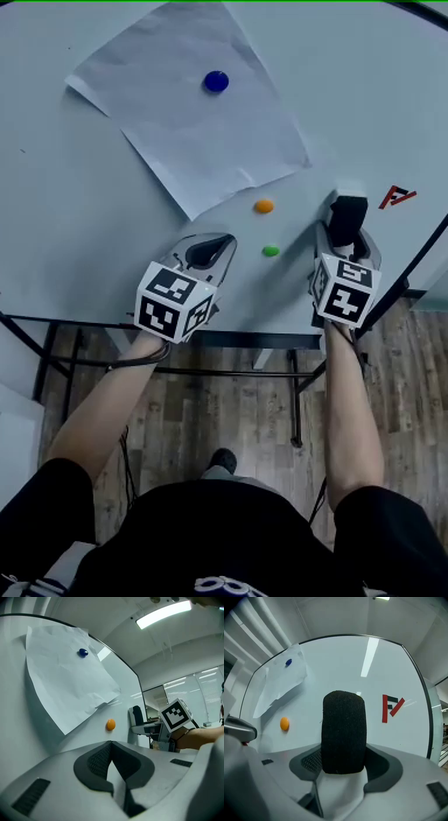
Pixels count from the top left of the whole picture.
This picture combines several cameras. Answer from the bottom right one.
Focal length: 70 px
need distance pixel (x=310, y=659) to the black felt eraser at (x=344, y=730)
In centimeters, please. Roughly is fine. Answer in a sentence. In the real scene, pixel (x=310, y=659) and the black felt eraser at (x=344, y=730) are separated by 23 centimeters, point to point.
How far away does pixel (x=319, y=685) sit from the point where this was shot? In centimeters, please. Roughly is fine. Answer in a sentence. The camera is separated from pixel (x=319, y=685) by 14 centimeters.
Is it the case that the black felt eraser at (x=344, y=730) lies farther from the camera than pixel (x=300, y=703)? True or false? false
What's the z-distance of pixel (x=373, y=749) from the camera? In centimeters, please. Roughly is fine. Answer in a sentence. Measured from the camera, pixel (x=373, y=749) is 7 centimeters away.
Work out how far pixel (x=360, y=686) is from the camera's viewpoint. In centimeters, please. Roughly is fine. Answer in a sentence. The camera is separated from pixel (x=360, y=686) by 13 centimeters.
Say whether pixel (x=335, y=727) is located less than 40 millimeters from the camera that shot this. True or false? false
